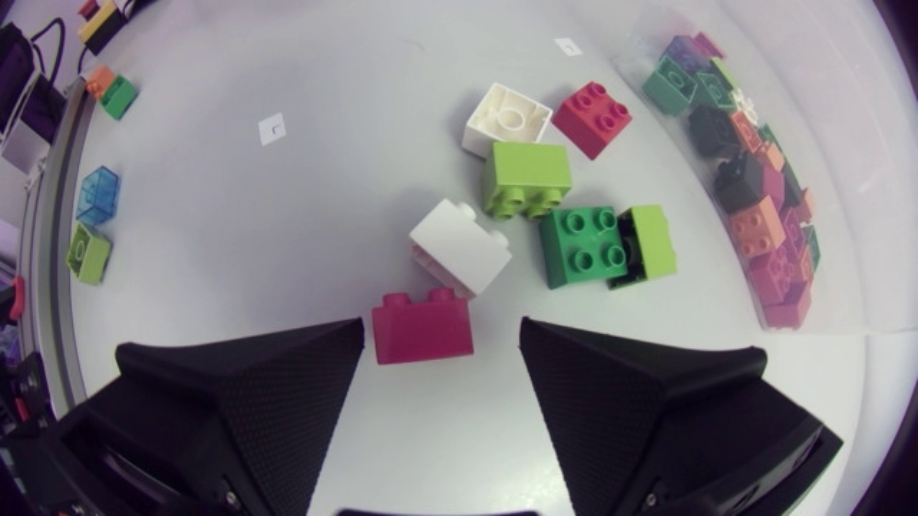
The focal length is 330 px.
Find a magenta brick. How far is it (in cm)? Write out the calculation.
Pixel: (423, 328)
Edge pixels: (374, 332), (469, 319)
Size in the image = √((469 - 374)² + (332 - 319)²) = 96 px
Actual size ≈ 3.1 cm
Depth = focal length · actual size / size in the image = 330 · 3.1 / 96 = 10.7 cm
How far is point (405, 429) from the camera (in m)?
0.12
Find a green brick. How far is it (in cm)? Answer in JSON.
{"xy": [583, 245], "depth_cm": 12.7}
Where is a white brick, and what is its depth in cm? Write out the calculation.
Pixel: (459, 247)
Edge pixels: (424, 218), (493, 278)
Size in the image = √((493 - 424)² + (278 - 218)²) = 91 px
Actual size ≈ 3.1 cm
Depth = focal length · actual size / size in the image = 330 · 3.1 / 91 = 11.2 cm
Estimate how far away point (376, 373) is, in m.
0.13
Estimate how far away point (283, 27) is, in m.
0.18
